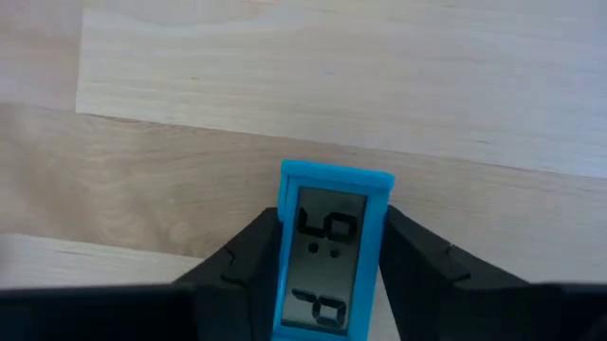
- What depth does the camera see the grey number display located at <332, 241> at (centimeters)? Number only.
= 9.5
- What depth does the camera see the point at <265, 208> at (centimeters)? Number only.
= 10.6
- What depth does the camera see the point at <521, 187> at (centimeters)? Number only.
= 10.5
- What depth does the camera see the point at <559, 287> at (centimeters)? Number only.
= 3.8
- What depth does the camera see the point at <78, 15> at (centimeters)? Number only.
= 10.1
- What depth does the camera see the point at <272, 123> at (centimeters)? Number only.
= 10.3
